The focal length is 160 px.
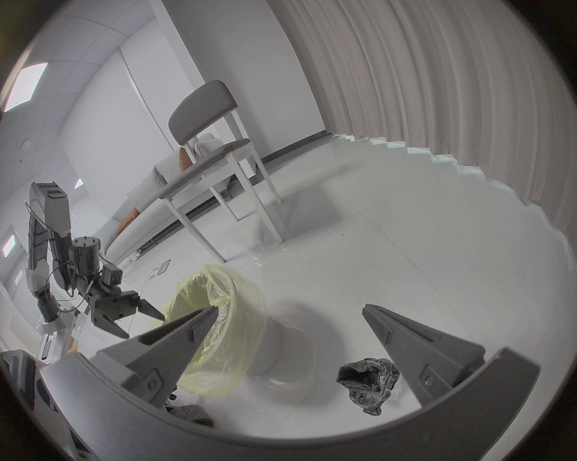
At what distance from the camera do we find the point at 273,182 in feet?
4.397

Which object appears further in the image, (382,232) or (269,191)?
(269,191)

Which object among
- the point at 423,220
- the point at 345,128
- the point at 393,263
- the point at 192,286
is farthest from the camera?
the point at 345,128

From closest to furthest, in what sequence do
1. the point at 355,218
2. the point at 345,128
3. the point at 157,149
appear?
the point at 355,218 < the point at 345,128 < the point at 157,149

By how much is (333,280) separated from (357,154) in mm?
1085

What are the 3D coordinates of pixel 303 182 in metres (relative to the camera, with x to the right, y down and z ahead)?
(0.110, -0.356, 1.080)

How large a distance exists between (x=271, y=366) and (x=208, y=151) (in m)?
1.546

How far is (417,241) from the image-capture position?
0.409 meters

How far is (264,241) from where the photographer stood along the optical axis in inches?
29.42

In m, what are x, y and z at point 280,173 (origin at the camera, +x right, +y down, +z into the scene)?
(-0.072, -0.563, 1.443)

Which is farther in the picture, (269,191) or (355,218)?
(269,191)

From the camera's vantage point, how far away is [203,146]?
1167 millimetres

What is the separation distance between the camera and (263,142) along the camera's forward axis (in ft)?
6.293

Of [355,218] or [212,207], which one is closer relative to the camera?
[355,218]

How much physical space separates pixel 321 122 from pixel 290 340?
2.398m

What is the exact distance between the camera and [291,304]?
0.453m

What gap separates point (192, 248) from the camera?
1.041 meters

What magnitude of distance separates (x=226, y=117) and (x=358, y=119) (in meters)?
1.231

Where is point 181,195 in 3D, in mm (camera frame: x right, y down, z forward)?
(-404, -139, 512)

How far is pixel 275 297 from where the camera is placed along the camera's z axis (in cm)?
49.6

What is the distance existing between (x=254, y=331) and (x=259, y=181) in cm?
143.8

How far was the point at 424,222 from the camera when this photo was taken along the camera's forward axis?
43.9 cm

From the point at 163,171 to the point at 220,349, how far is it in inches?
87.64
